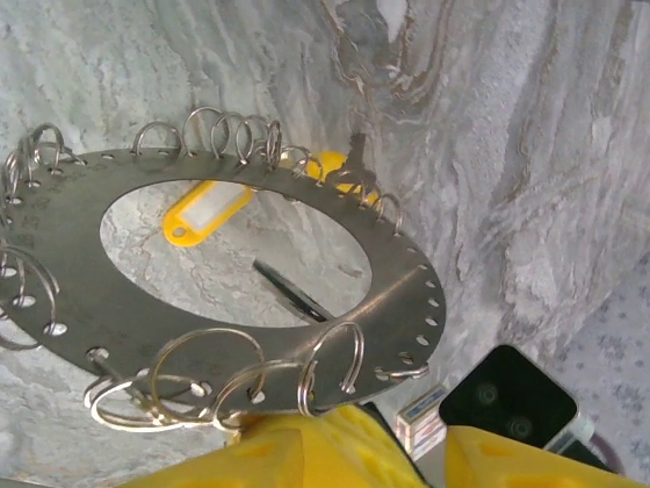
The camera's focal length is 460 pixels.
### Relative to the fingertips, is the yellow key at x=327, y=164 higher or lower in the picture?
higher

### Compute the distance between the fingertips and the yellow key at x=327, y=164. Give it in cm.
approx. 18.1cm

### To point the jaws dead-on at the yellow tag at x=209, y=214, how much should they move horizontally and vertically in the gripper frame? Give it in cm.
left 7.5cm and up 0.8cm

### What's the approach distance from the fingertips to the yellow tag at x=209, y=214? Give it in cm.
approx. 13.4cm

